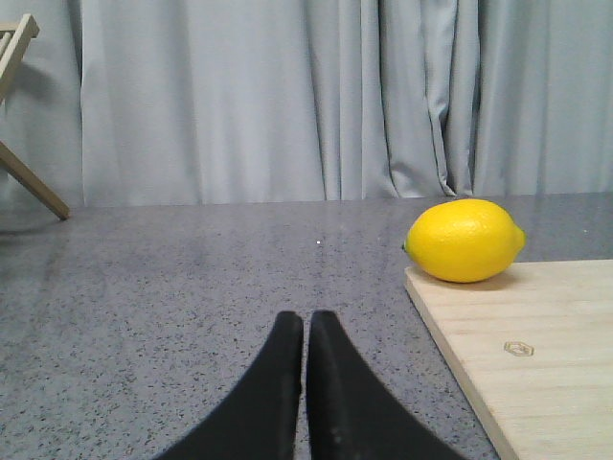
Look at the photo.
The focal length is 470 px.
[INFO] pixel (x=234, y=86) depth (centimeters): 71.0
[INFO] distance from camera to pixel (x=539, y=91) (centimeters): 73.9
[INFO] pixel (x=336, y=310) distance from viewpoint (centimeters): 39.0
